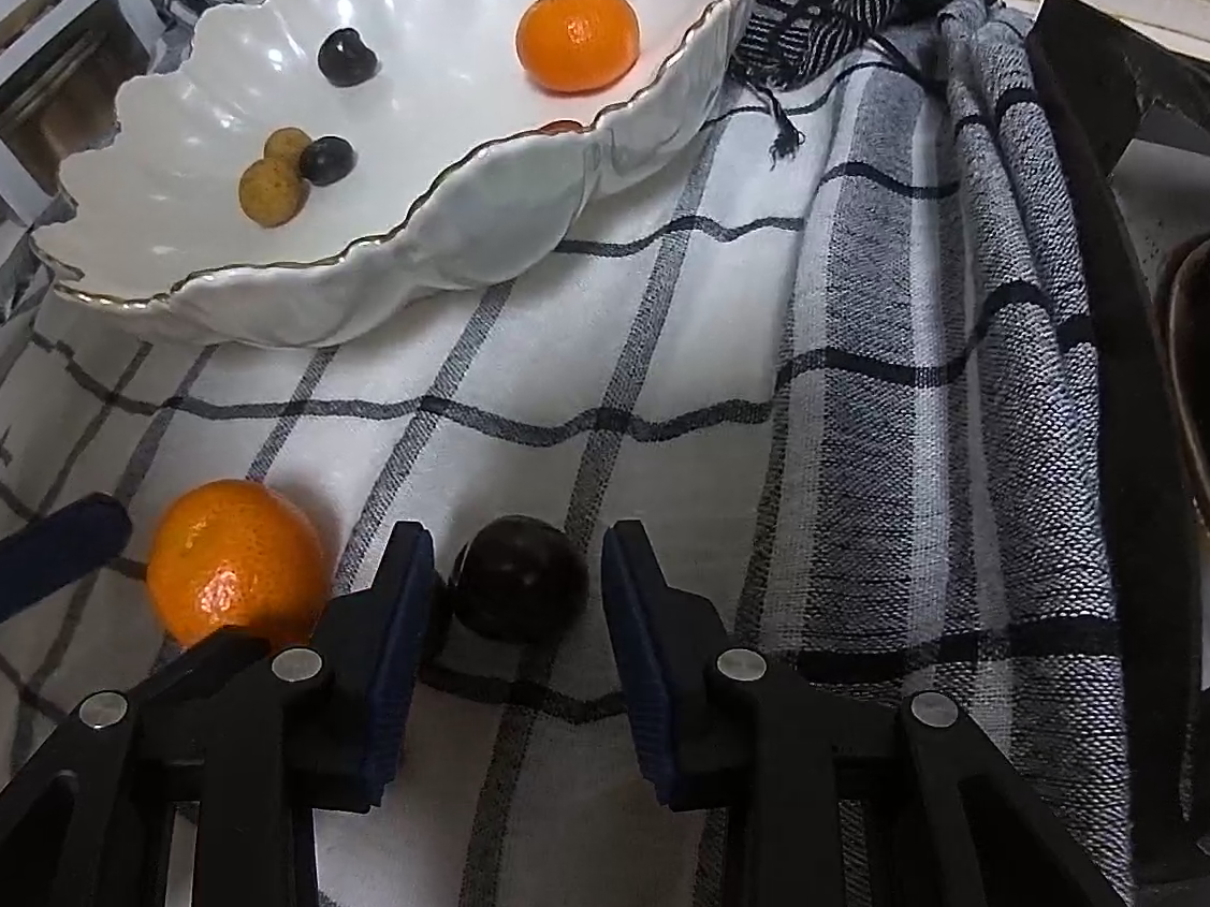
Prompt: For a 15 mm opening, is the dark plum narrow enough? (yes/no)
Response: No.

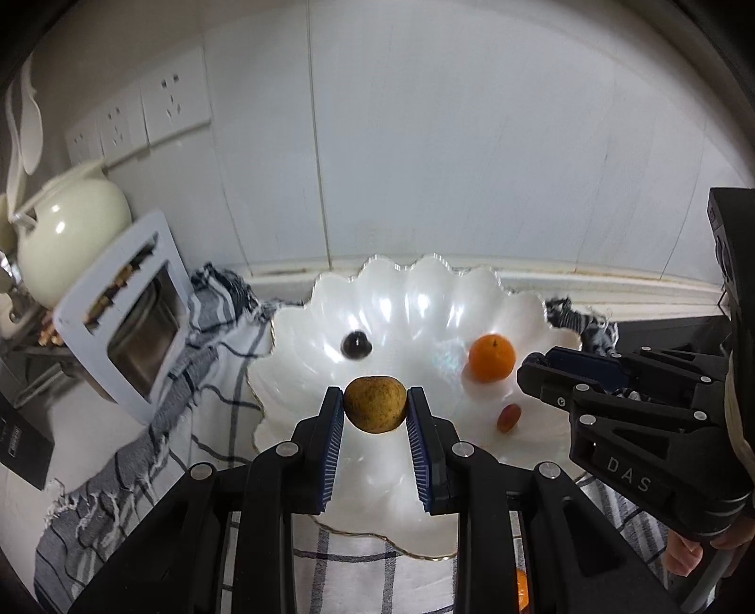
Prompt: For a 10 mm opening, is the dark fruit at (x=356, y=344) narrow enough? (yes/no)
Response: No.

